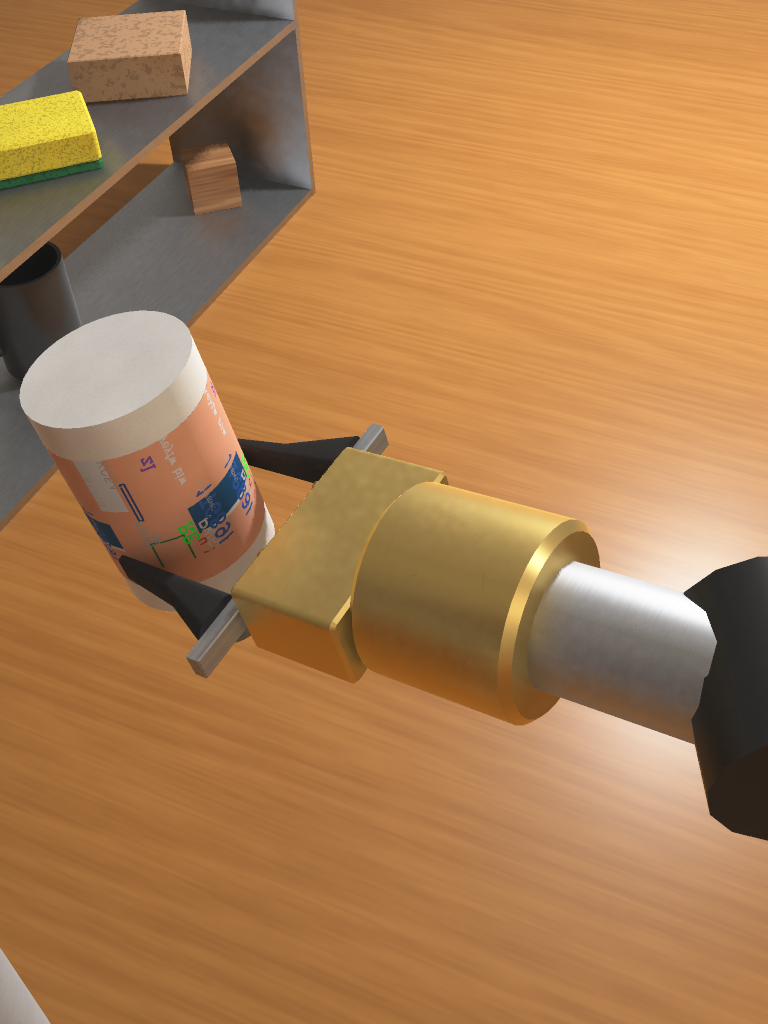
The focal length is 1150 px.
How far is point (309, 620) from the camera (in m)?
0.363
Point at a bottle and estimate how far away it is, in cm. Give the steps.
Location: (149, 449)
Endpoints: (75, 495), (230, 426)
Size in the image = sqrt((230 - 75)**2 + (495 - 426)**2) = 170 px
True size ~ 5.9 cm
Distance = focal length * true size / size in the image = 1150 * 5.9 / 170 = 39.9 cm
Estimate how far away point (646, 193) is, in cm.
107.2
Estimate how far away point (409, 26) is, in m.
1.355
